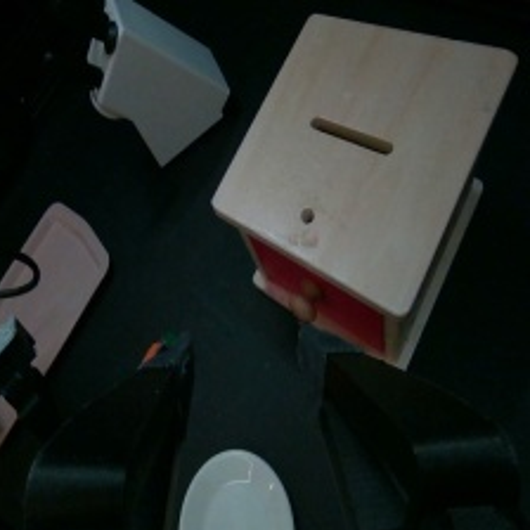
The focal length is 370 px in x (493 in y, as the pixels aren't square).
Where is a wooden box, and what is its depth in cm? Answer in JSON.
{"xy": [351, 192], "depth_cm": 23.2}
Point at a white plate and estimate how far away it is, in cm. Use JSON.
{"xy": [237, 528], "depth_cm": 30.6}
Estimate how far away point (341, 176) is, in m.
0.238
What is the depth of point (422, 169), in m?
0.218
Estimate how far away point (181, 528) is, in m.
0.315
